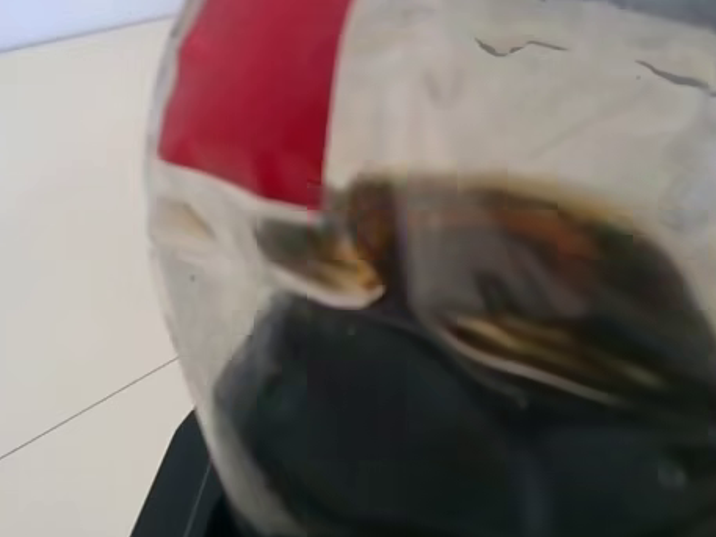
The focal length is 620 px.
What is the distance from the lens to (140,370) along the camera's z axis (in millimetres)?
224

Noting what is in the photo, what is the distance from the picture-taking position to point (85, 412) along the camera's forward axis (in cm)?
21.2

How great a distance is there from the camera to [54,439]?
0.205m

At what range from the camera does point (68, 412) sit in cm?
21.3

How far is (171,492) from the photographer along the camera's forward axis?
0.071 m

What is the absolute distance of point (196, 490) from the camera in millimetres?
69

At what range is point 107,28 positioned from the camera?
20.14 inches
